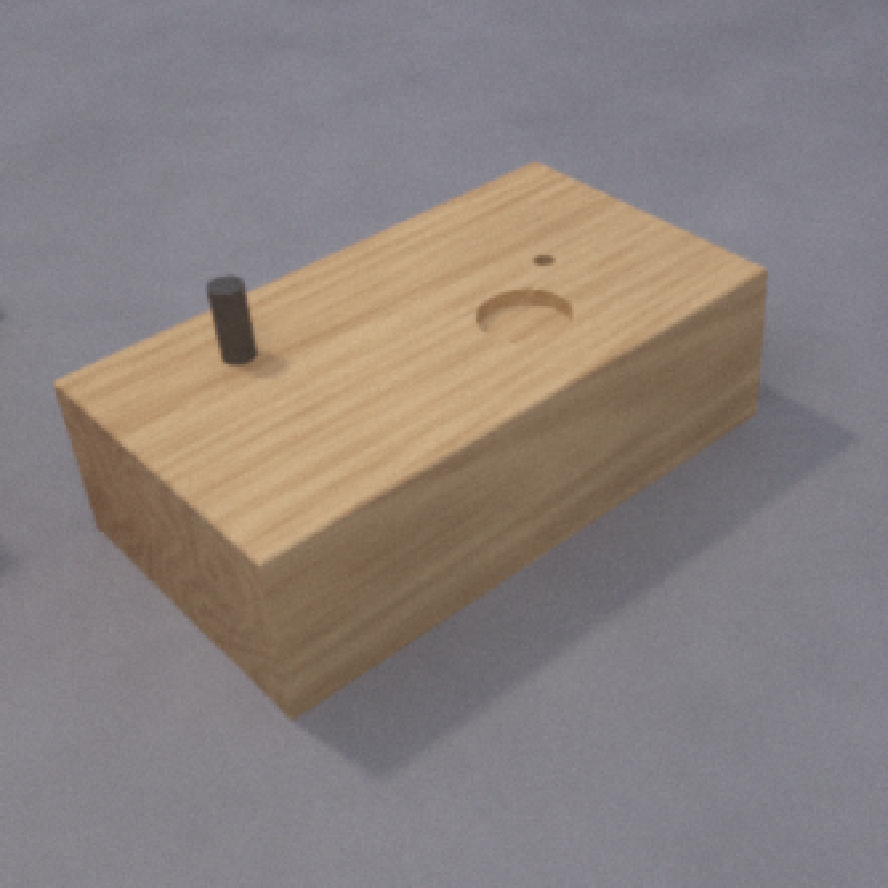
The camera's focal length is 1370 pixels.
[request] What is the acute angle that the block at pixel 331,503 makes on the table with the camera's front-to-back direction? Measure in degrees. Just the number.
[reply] 54
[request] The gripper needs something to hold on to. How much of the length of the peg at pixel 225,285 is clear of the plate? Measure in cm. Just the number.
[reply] 1.6
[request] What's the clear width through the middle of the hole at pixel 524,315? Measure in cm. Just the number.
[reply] 2.0
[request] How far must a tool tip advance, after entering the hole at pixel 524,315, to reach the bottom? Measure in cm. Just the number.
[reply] 0.4
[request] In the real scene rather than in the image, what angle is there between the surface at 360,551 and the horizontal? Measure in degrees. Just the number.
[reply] 90
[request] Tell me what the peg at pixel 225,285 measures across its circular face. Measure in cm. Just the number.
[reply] 0.7
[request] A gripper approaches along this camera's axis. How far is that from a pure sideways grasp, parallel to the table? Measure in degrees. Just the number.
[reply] 38
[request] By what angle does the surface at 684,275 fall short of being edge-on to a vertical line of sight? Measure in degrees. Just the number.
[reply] 90
